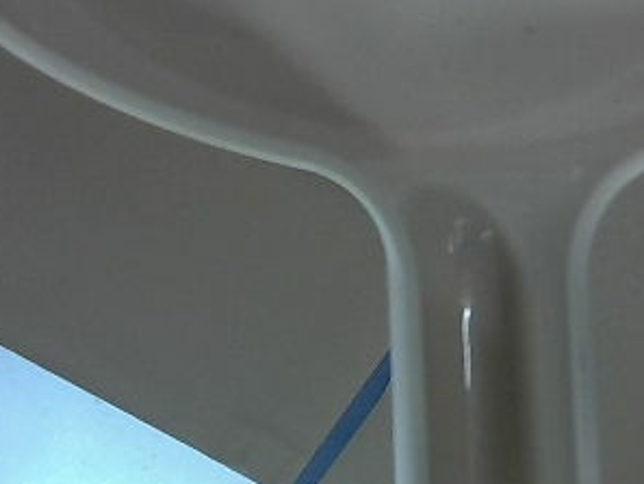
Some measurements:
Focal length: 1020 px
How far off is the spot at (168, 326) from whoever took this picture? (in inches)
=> approximately 18.6 inches
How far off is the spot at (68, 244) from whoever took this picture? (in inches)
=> approximately 18.2 inches
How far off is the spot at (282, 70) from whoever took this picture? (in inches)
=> approximately 7.8 inches
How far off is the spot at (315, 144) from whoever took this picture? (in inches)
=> approximately 6.3 inches
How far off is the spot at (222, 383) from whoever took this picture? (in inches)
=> approximately 19.0 inches
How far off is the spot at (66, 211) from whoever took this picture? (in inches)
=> approximately 17.9 inches
